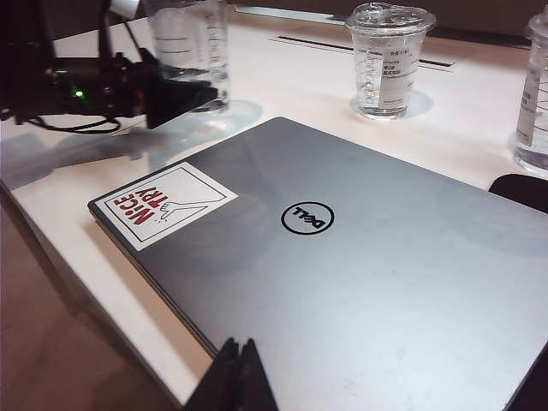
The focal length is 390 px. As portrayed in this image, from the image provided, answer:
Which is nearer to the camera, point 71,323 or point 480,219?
point 480,219

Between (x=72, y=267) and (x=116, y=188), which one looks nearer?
(x=72, y=267)

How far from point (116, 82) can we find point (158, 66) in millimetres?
51

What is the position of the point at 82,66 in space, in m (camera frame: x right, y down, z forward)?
(-0.184, -0.129, 0.367)

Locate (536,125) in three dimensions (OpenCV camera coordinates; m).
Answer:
(0.218, -0.067, 0.330)

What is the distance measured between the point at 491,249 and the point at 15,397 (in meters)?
1.163

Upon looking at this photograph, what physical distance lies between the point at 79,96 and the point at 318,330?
313mm

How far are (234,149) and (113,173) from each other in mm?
134

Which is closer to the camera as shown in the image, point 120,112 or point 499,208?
point 499,208

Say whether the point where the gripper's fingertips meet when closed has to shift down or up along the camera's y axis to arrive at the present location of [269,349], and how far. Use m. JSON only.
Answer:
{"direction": "down", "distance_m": 0.040}

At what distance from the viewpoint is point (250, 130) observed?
16.54 inches

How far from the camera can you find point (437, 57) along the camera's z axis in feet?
2.032

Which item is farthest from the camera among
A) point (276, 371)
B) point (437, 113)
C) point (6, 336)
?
point (6, 336)

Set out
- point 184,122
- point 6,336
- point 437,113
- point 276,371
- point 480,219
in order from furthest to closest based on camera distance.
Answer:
1. point 6,336
2. point 184,122
3. point 437,113
4. point 480,219
5. point 276,371

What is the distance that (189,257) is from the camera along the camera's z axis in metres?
0.269

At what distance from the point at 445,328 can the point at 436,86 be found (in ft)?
1.355

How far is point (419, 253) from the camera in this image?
0.828 ft

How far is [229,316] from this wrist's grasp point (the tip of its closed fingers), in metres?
0.135

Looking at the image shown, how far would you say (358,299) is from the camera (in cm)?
22.7

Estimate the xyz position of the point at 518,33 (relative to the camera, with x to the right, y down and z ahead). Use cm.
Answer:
(37.6, -26.8, 61.2)

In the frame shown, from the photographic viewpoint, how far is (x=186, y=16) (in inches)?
14.35

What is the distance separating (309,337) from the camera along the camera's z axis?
0.689 feet

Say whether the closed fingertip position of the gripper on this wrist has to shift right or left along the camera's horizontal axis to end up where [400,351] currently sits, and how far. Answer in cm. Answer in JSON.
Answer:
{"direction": "right", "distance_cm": 7.1}

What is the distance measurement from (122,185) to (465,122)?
378mm

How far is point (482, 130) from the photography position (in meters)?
0.422

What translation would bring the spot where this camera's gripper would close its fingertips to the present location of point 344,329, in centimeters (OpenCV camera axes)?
(4.5, 3.1, 11.7)

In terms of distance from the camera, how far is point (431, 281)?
0.233 m
